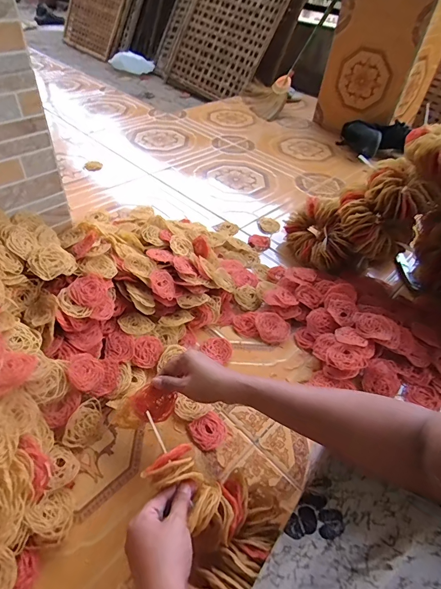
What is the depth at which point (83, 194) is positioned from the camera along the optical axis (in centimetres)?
99.8

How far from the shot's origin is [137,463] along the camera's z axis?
0.524 metres

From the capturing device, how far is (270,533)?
43.7 centimetres

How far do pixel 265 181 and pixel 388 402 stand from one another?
2.986 ft

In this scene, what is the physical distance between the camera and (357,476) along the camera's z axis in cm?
43.2

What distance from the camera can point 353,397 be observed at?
0.444 metres

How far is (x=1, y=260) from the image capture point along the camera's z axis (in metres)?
0.519

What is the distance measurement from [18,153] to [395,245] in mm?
726

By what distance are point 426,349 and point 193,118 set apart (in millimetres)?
1347

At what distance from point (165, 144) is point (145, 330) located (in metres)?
0.944

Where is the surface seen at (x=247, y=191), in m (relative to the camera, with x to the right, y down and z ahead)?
(0.085, -0.333, 1.135)

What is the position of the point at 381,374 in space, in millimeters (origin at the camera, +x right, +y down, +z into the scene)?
(278, 137, 626)

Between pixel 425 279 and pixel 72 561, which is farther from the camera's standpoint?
pixel 425 279

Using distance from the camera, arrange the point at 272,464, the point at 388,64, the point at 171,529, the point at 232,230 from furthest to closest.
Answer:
the point at 388,64 > the point at 232,230 > the point at 272,464 > the point at 171,529

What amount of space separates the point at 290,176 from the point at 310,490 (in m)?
1.012

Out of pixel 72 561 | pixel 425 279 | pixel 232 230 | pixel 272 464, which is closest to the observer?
pixel 72 561

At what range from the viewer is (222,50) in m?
1.916

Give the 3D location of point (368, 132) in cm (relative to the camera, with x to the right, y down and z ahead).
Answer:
(52.8, -58.1, 126.0)

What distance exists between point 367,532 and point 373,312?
0.407 metres

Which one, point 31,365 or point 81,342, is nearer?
point 31,365

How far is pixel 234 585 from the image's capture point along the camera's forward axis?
394 millimetres

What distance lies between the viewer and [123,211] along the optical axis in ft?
3.200

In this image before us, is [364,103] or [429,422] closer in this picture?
[429,422]
